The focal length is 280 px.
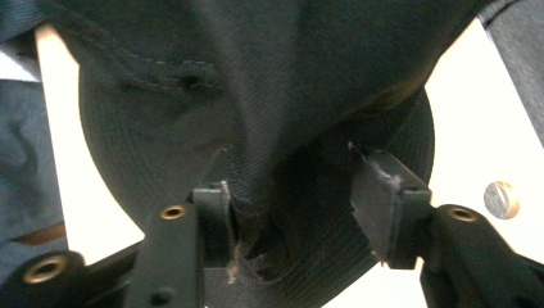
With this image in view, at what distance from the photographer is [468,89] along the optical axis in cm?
37.7

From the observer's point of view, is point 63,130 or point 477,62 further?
point 477,62

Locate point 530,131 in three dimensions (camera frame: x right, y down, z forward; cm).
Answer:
(34.4, -2.9, 36.8)

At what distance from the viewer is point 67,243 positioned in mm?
317

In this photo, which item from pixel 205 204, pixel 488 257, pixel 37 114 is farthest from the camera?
pixel 37 114

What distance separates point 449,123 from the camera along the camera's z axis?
1.200 ft

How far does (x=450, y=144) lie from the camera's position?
360 mm

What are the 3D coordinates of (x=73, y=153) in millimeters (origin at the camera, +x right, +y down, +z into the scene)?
(-240, 0, 336)

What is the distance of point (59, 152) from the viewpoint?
13.21 inches

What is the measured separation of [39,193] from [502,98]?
612 mm

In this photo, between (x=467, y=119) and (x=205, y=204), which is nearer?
(x=205, y=204)

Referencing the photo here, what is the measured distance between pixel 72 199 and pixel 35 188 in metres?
0.060

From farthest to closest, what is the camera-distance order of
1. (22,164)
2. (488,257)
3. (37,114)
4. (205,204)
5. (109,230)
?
(37,114) → (22,164) → (109,230) → (205,204) → (488,257)

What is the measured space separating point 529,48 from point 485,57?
0.163 feet

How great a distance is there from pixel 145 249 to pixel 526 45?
514mm

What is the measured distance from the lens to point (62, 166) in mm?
332

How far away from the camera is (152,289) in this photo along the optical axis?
2.03 inches

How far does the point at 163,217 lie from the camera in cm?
7.2

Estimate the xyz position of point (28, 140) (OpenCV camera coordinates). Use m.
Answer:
(-0.321, -0.017, 0.366)

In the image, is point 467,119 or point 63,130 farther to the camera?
point 467,119

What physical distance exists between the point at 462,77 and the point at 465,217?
394 millimetres

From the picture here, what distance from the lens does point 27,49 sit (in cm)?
38.2

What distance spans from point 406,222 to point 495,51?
0.446 m
